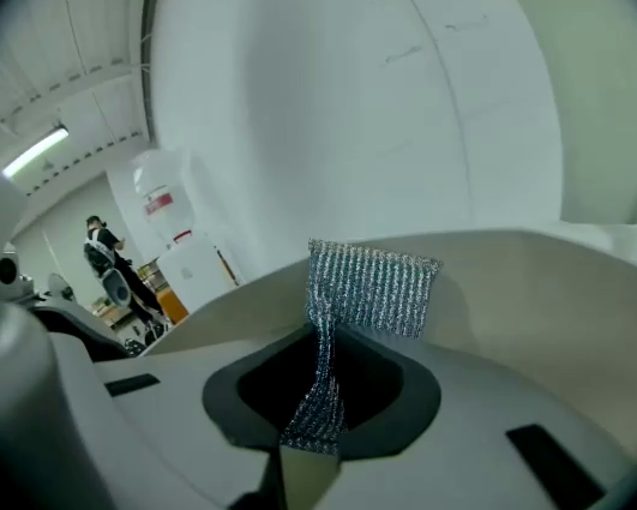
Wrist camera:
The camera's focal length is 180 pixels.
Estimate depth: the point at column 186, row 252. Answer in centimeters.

82.9

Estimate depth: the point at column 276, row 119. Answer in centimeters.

27.0

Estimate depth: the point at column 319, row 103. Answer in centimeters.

20.2

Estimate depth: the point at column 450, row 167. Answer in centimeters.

14.7

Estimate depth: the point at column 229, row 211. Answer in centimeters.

71.1

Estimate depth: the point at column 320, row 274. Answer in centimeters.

12.0

